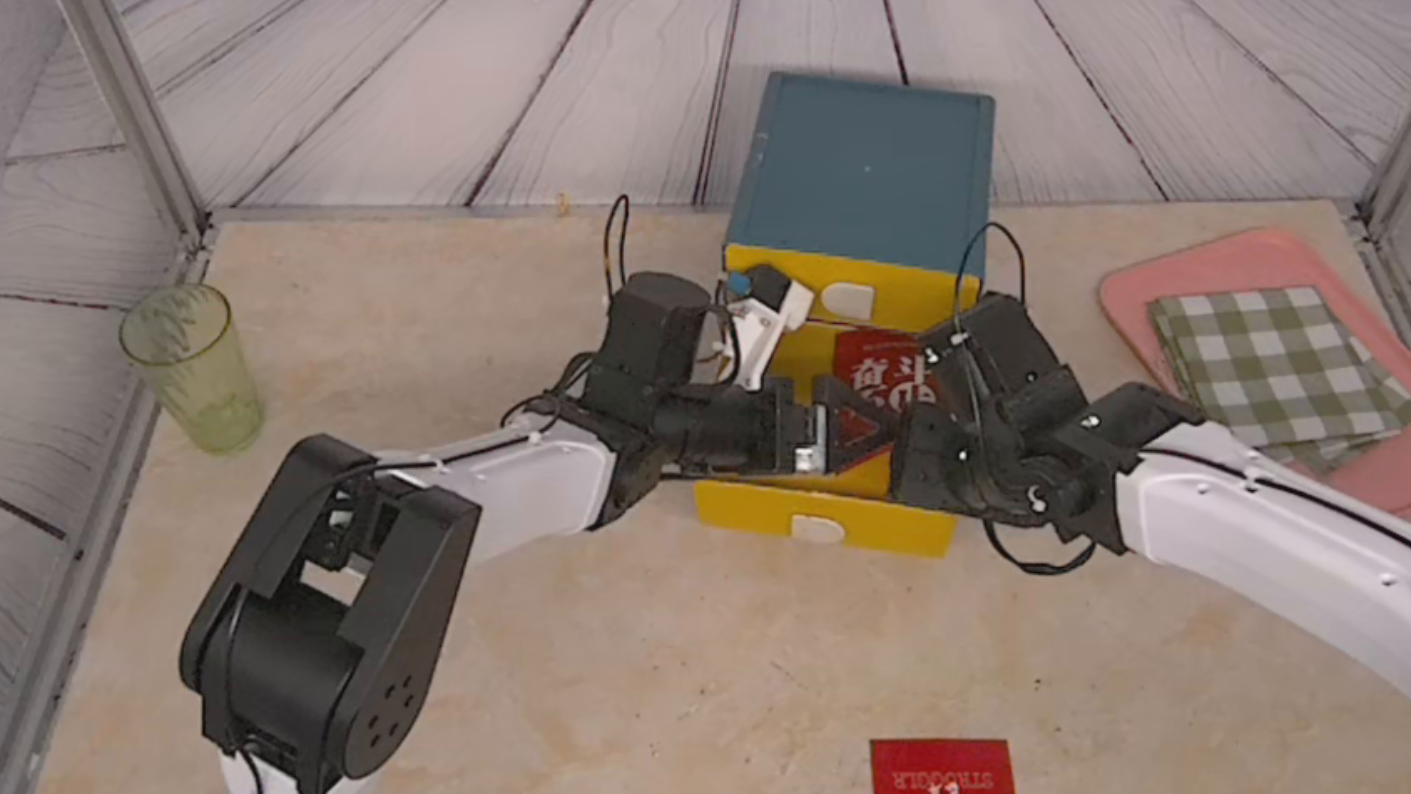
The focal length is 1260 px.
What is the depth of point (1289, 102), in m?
1.18
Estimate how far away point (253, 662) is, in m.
0.54
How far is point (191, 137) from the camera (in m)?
1.20
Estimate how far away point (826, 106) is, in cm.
100.5
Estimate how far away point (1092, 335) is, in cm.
114.0
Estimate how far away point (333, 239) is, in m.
1.23
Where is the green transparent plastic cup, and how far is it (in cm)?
(221, 413), 103.6 cm
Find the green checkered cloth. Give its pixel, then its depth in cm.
(1283, 366), 109.5 cm
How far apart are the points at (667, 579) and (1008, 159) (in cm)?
54.3
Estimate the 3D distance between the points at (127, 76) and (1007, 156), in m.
0.82
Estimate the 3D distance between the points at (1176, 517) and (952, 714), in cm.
37.8
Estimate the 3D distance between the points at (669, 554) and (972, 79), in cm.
51.5
